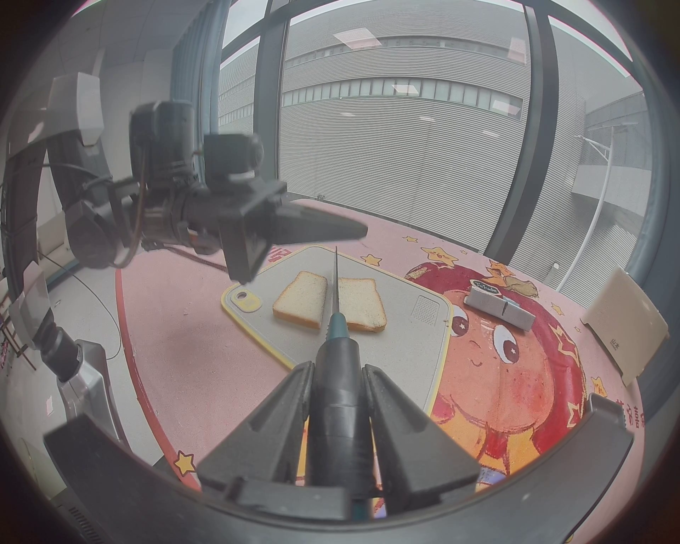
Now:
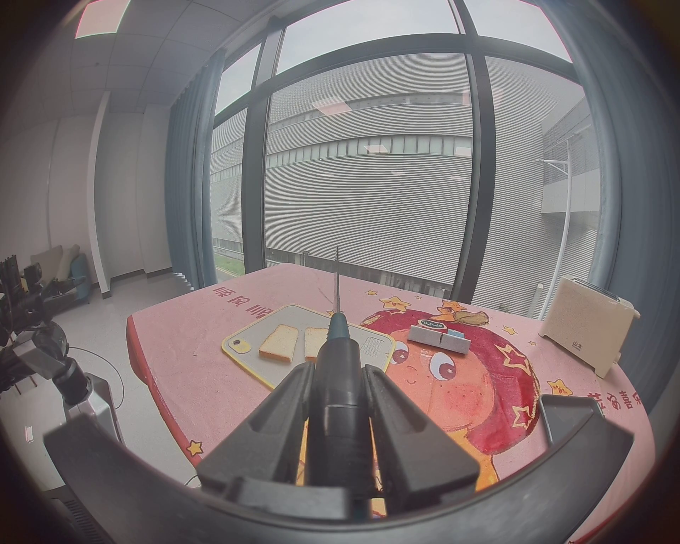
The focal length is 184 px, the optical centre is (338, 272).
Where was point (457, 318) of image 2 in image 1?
[508, 284]
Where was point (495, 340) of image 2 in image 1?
[547, 318]
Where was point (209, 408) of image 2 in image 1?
[199, 399]
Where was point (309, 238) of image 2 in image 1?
[329, 180]
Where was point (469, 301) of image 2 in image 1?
[503, 268]
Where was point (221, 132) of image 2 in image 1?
[230, 71]
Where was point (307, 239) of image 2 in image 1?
[326, 181]
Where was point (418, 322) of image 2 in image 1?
[470, 282]
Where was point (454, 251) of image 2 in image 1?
[494, 210]
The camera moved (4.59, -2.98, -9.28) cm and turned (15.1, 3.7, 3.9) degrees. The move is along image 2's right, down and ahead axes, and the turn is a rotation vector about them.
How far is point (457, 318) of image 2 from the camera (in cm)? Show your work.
Same point in image 1: (508, 284)
Lens distortion: too large to triangulate
Depth by eye ≈ 40.7 cm
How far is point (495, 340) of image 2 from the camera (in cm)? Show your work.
Same point in image 1: (547, 318)
Lens distortion: too large to triangulate
Depth by eye ≈ 31.5 cm
